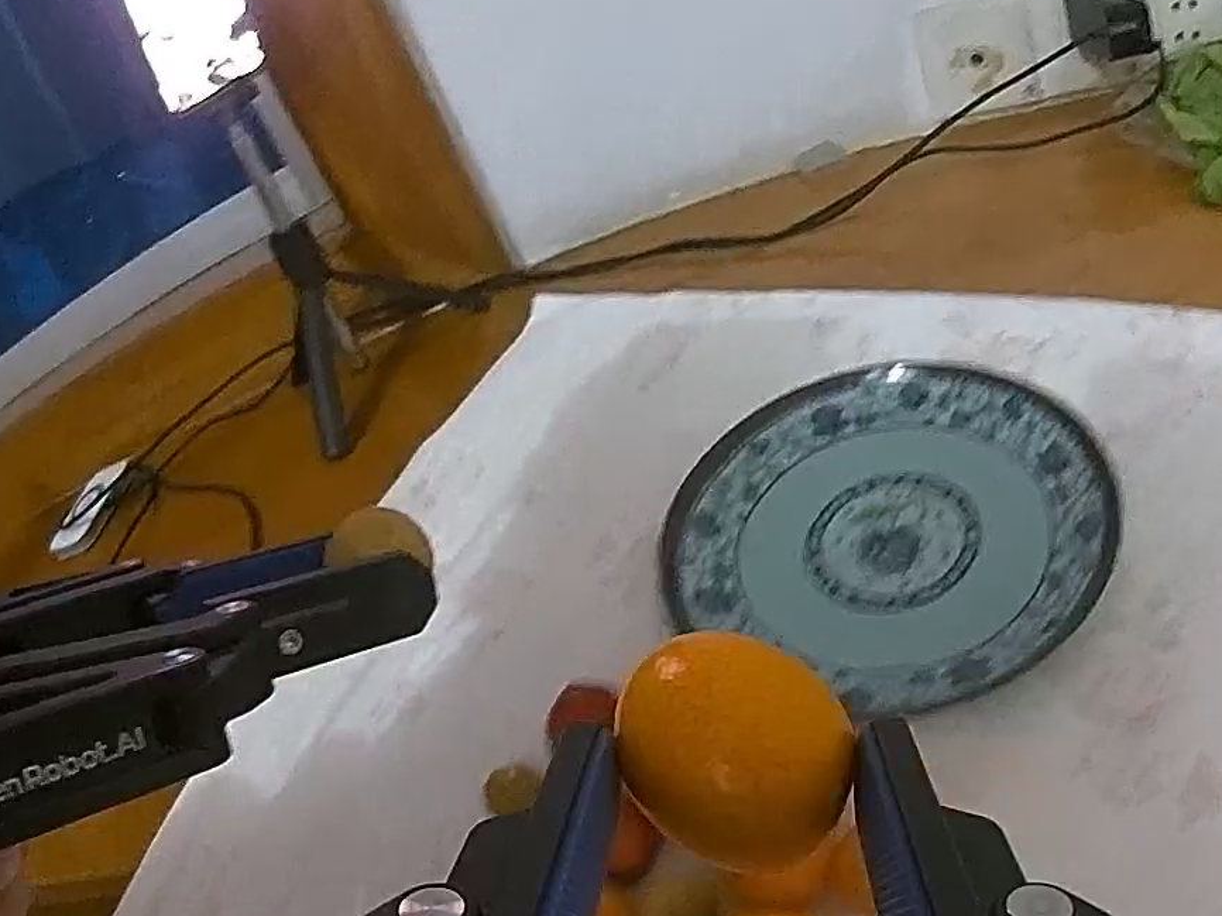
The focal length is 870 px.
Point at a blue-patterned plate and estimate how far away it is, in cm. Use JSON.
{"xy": [908, 524], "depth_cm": 32.9}
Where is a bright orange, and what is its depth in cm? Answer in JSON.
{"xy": [735, 747], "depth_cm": 11.1}
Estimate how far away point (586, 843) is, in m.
0.095
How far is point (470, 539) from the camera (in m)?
0.404
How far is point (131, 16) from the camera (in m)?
0.380
